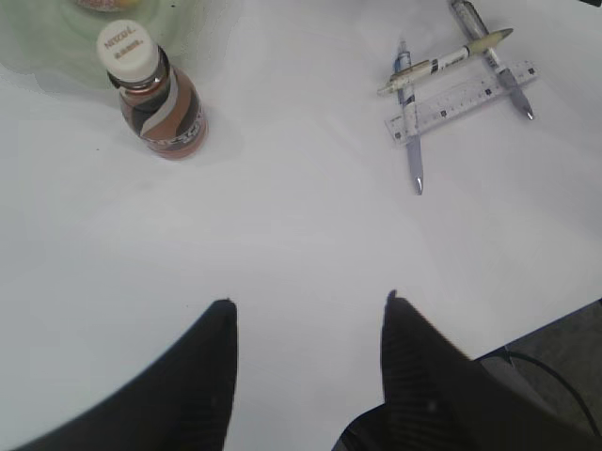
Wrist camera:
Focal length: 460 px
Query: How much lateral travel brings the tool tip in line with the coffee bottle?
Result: 3.8 in left
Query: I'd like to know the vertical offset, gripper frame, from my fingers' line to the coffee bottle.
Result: 1.4 in up
